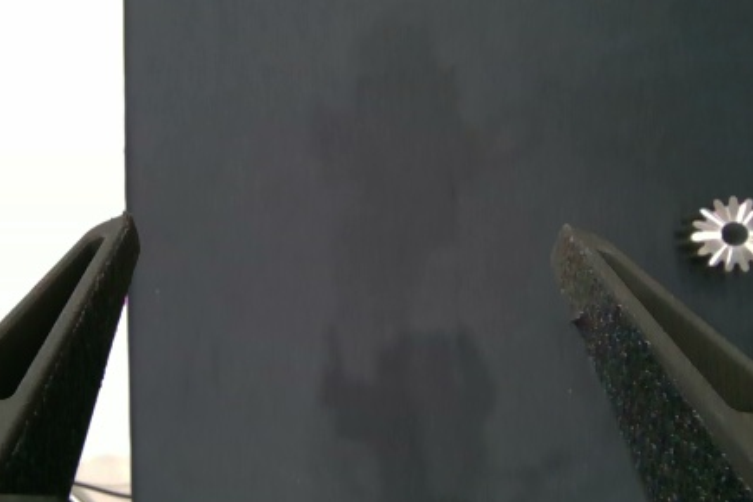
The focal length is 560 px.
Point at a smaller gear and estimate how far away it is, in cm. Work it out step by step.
Location: (733, 236)
Opposite edges: (734, 198), (734, 265)
Span in the image = 265 - 198 = 67 px
Physical span ≈ 4.5 cm
Depth = focal length * physical span / span in the image = 560 * 4.5 / 67 = 37.6 cm
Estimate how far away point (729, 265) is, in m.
0.375
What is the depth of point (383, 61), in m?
0.463
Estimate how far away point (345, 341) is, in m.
0.451
